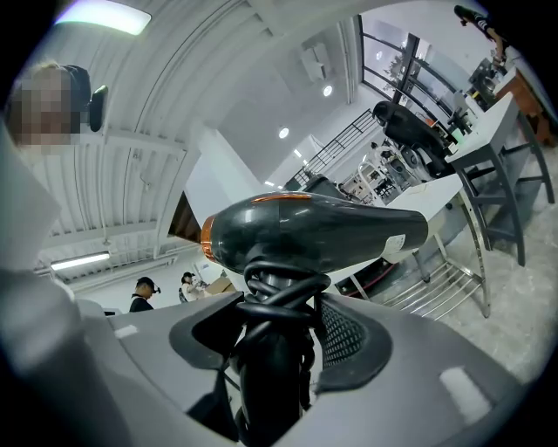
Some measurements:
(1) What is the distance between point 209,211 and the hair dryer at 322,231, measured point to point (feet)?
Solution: 5.9 feet
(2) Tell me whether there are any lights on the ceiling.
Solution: Yes, there are lights on the ceiling.
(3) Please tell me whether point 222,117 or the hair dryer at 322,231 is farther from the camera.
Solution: point 222,117
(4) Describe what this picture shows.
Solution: A fisheye view from a gripper shows its jaws holding a black hair dryer with orange trim and its cord wrapped around the handle, in a bright white room with tables, stools and a few people in the background.
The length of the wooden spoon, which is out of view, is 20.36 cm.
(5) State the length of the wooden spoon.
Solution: The wooden spoon is 20.36 cm long.
